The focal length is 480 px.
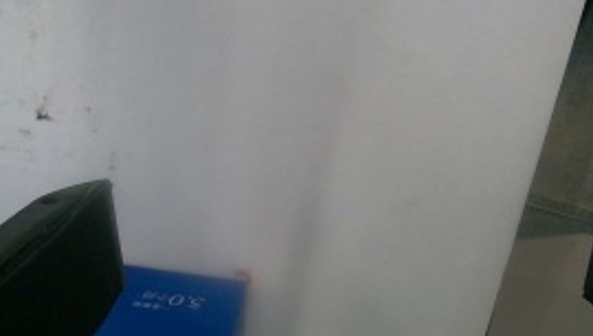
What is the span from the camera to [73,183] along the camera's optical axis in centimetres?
25.9

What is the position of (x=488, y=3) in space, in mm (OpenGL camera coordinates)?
(91, 78, -225)

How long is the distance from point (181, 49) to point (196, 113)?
1.26 inches

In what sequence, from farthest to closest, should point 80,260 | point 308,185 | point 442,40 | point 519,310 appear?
point 519,310 → point 308,185 → point 442,40 → point 80,260

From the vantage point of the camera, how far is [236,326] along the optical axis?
0.24 meters

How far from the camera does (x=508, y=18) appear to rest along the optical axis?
0.742 feet

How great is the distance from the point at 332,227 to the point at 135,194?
109 mm

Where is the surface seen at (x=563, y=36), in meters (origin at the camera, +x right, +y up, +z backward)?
(0.129, 0.064, -0.228)

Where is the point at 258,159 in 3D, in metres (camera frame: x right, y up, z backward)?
(-0.020, 0.005, -0.251)

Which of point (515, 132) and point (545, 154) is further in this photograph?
point (545, 154)

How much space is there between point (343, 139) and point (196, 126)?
0.249 feet

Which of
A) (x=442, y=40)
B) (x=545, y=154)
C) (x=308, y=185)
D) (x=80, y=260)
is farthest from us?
(x=545, y=154)

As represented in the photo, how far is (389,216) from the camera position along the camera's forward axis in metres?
0.26

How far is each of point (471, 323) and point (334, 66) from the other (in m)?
0.17

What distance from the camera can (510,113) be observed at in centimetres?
23.9

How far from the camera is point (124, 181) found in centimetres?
25.8

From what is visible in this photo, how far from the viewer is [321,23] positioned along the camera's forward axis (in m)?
0.23

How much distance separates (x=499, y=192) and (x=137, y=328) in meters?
0.20

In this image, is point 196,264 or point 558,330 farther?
point 558,330

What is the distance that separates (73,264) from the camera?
78mm

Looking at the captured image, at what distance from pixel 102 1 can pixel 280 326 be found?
7.83 inches

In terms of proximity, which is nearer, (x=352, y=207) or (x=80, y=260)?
(x=80, y=260)

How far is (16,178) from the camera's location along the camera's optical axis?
260 millimetres
